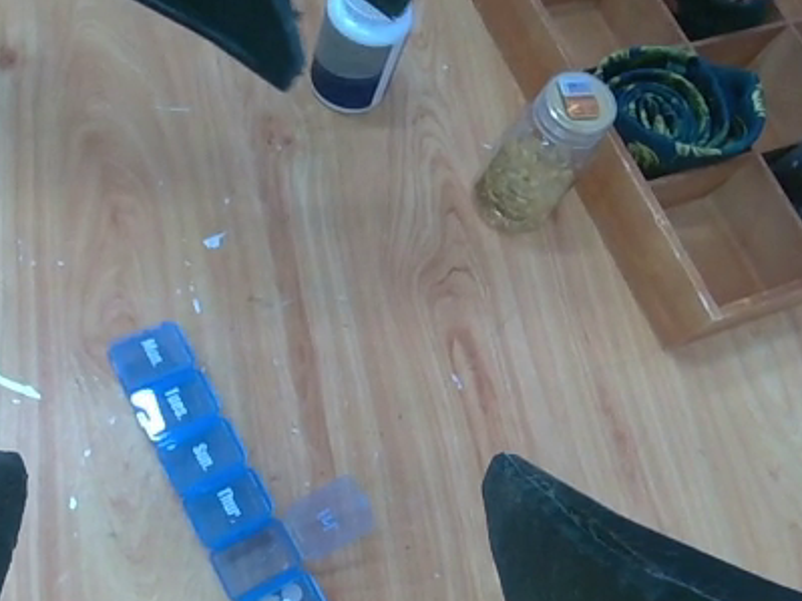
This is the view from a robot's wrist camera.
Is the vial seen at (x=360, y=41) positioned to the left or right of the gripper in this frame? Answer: It's right for the vial seen at (x=360, y=41).
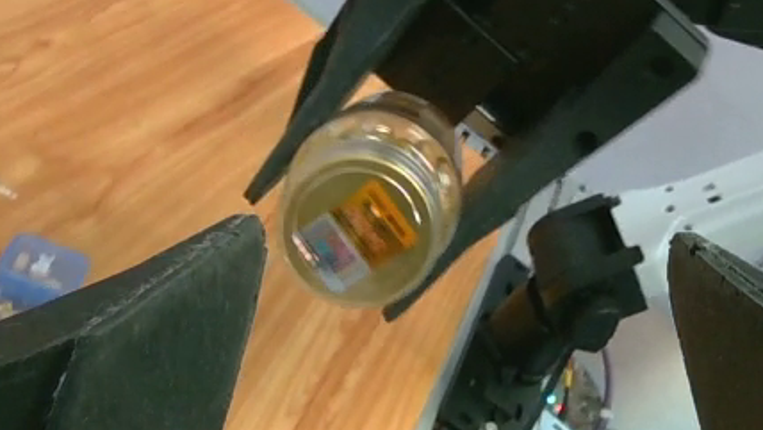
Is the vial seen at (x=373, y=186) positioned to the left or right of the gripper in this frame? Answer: It's left for the vial seen at (x=373, y=186).
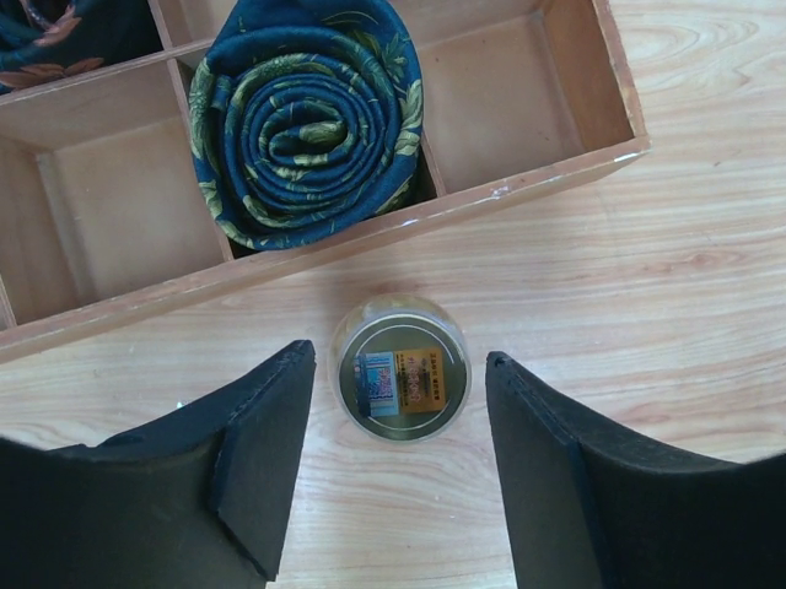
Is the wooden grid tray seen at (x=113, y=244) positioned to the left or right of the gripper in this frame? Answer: It's left for the wooden grid tray seen at (x=113, y=244).
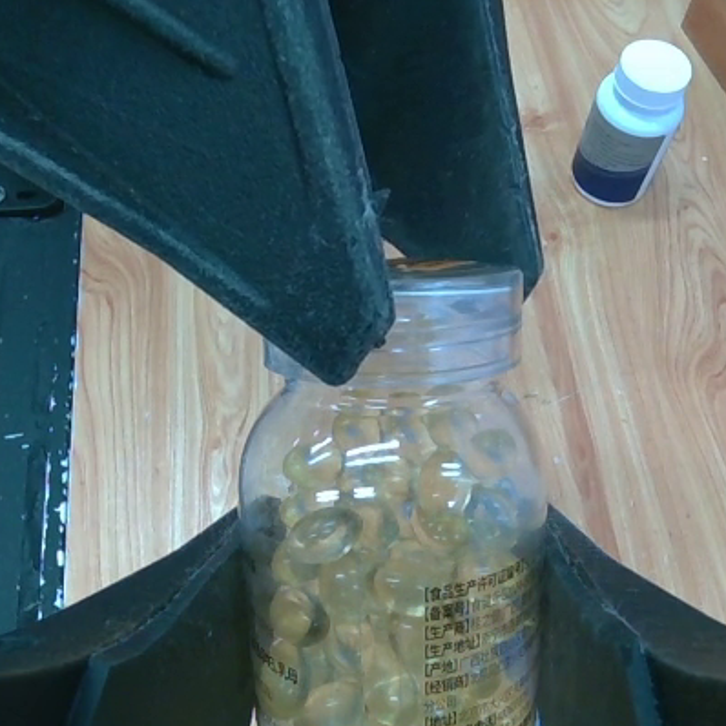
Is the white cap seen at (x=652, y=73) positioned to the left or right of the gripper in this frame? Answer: It's right for the white cap seen at (x=652, y=73).
